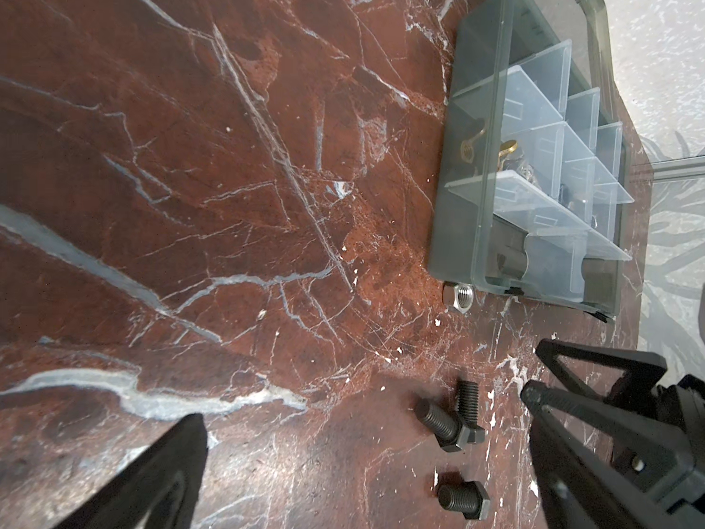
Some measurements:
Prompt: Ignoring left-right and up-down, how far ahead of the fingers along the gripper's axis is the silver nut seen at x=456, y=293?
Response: 14.4 centimetres.

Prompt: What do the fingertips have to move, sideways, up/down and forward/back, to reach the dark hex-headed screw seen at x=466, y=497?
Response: Right by 7.5 centimetres / down by 18.3 centimetres / forward by 7.9 centimetres.

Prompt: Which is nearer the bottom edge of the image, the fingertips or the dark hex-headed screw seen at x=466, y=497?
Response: The dark hex-headed screw seen at x=466, y=497.

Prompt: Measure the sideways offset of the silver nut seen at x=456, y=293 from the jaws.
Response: Right by 6.8 centimetres.

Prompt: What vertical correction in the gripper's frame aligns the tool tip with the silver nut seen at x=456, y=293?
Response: Down by 4.9 centimetres.

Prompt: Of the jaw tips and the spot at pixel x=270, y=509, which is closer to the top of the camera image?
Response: The jaw tips.

